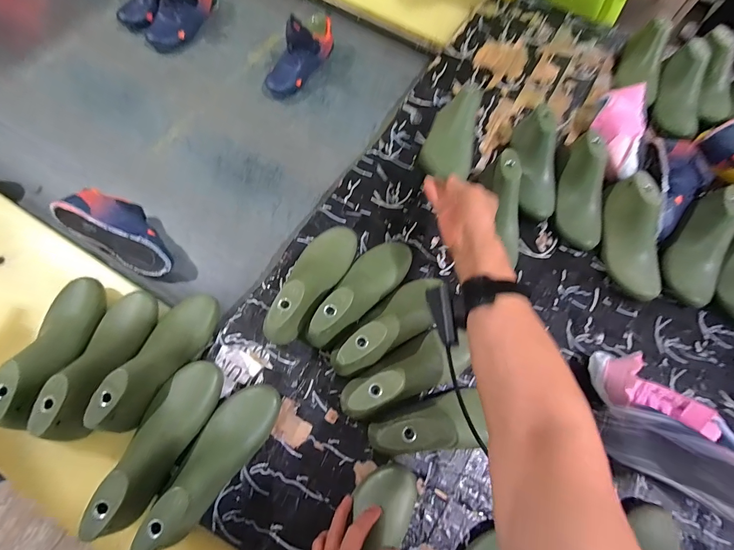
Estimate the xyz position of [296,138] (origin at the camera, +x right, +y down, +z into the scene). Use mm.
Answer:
(-143, -276, 706)

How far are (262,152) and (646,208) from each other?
2.200ft

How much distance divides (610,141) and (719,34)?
1.210 feet

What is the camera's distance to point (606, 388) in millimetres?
465

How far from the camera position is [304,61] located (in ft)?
2.382

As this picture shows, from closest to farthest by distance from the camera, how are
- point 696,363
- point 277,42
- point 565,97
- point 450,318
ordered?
point 450,318 → point 696,363 → point 565,97 → point 277,42

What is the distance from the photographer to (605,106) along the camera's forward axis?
637 mm

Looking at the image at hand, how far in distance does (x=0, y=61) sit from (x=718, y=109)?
1407mm

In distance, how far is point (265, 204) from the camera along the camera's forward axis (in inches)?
25.86

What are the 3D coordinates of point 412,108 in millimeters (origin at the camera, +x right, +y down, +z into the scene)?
(87, -323, 678)

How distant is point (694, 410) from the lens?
1.395ft

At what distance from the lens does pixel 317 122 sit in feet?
2.376

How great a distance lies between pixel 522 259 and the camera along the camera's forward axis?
1.869ft

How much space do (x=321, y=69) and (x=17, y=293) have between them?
2.304 ft

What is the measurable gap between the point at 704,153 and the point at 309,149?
27.06 inches

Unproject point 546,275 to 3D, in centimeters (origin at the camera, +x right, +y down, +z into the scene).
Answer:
(29.1, 0.0, 56.6)

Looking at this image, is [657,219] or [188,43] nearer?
[657,219]

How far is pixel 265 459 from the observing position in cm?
44.7

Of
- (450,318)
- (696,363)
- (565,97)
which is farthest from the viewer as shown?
(565,97)

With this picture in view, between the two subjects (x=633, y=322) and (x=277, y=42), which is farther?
(x=277, y=42)

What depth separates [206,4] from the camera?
795 mm

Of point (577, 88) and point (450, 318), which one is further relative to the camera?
point (577, 88)

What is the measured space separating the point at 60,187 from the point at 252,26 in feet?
1.771
